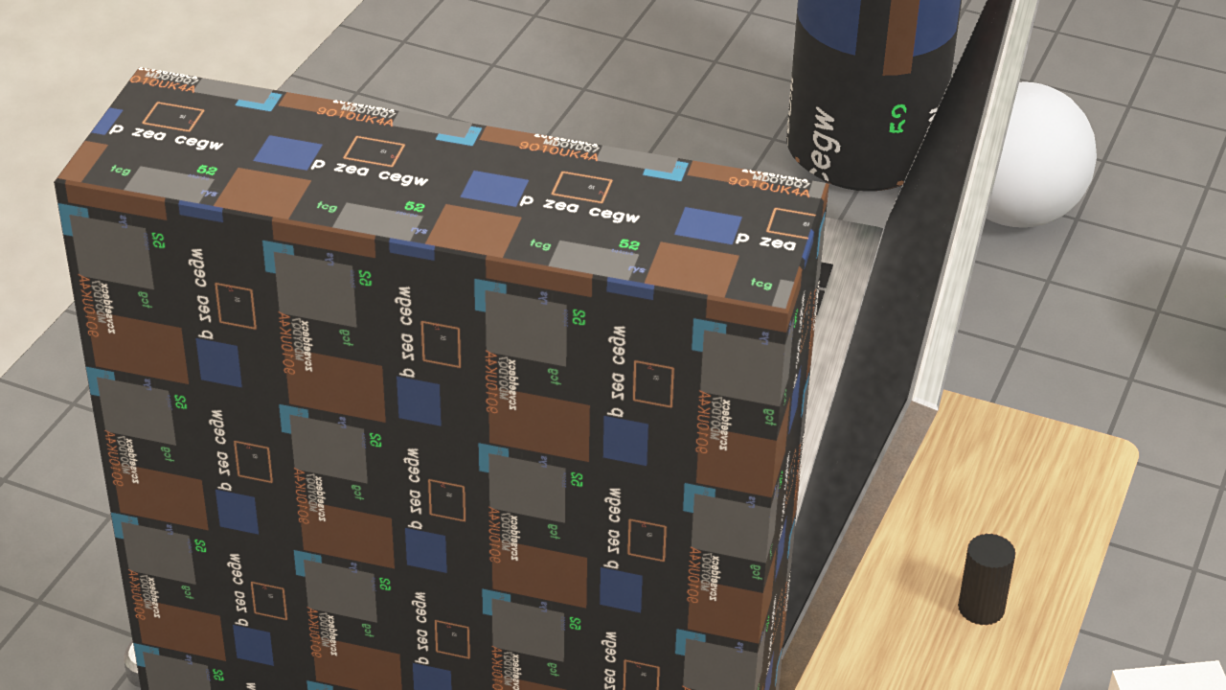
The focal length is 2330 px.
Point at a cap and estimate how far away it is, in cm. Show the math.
Pixel: (987, 579)
Endpoints: (978, 623), (994, 535)
Span in the image = sqrt((994 - 978)^2 + (623 - 535)^2) = 89 px
Physical span: about 3.5 cm
Depth = focal length * physical span / span in the image = 2330 * 3.5 / 89 = 91.6 cm
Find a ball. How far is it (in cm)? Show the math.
Pixel: (1042, 159)
Endpoints: (1031, 227), (1064, 94)
Span in the image = sqrt((1064 - 1031)^2 + (227 - 94)^2) = 137 px
Physical span: about 6.0 cm
Depth = focal length * physical span / span in the image = 2330 * 6.0 / 137 = 102.0 cm
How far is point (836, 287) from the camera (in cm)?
100.4
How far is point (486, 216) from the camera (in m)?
0.585
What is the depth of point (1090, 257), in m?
1.044
